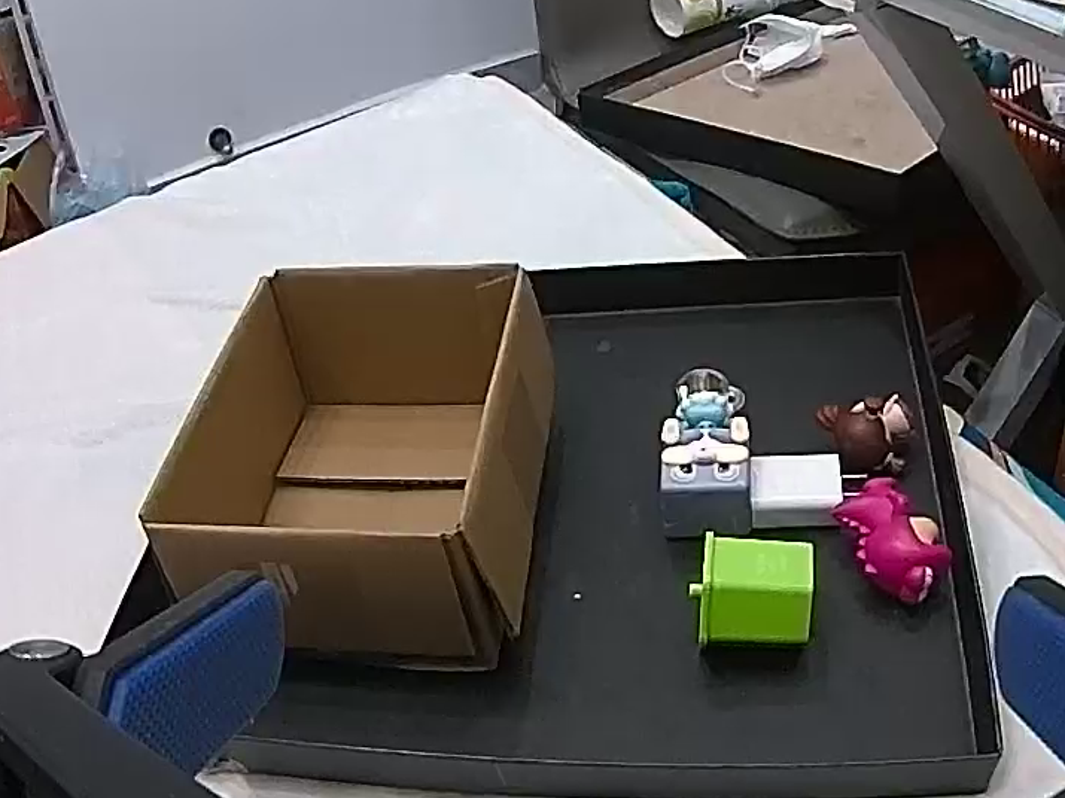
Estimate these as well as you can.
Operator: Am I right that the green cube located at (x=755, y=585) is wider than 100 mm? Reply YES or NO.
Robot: NO
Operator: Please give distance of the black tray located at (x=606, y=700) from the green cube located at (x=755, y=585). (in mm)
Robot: 88 mm
